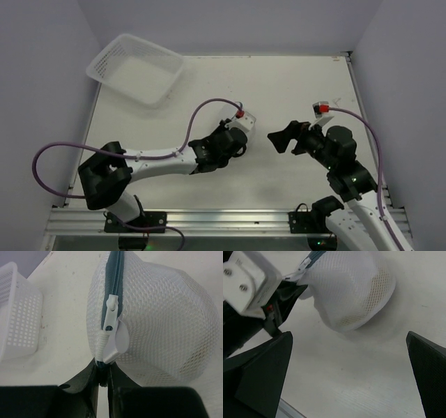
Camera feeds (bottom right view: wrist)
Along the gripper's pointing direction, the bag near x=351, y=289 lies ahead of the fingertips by 0.130 m.
